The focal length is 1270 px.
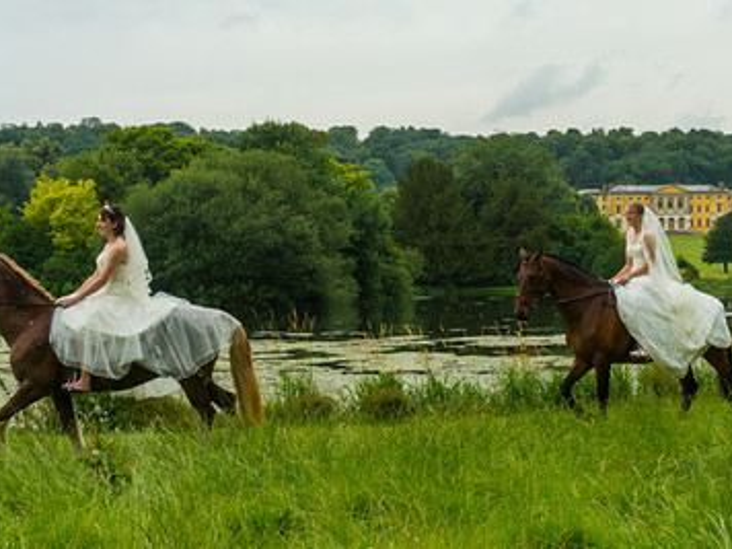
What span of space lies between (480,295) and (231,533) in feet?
191

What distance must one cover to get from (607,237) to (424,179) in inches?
575

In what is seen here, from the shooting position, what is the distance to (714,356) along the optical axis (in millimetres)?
11531

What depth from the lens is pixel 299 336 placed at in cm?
3180

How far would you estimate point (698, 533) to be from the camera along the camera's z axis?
5.26 m

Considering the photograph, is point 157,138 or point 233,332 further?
point 157,138

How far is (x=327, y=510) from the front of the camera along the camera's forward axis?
5994 millimetres

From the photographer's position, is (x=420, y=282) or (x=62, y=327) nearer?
(x=62, y=327)

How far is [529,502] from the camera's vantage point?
6.13 meters

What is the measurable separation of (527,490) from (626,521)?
64cm

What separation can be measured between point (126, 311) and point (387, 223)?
48492 millimetres

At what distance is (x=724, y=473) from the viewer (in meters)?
6.76

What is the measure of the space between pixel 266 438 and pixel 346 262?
41.9 m

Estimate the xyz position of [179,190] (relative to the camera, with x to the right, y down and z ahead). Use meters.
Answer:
(-6.55, -2.98, 44.51)

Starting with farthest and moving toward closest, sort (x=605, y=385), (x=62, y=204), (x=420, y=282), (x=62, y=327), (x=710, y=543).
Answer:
(x=420, y=282) > (x=62, y=204) > (x=605, y=385) > (x=62, y=327) > (x=710, y=543)

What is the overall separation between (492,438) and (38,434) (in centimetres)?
342

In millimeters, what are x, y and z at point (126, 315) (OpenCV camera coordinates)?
(-1687, 290, 8866)

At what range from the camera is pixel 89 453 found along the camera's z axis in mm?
7452

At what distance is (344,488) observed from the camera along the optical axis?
6.34 m

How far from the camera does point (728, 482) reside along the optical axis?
6272 millimetres

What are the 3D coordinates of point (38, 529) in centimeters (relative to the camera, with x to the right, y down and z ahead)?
(-147, 114, 559)

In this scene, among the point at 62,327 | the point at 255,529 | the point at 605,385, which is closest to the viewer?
the point at 255,529
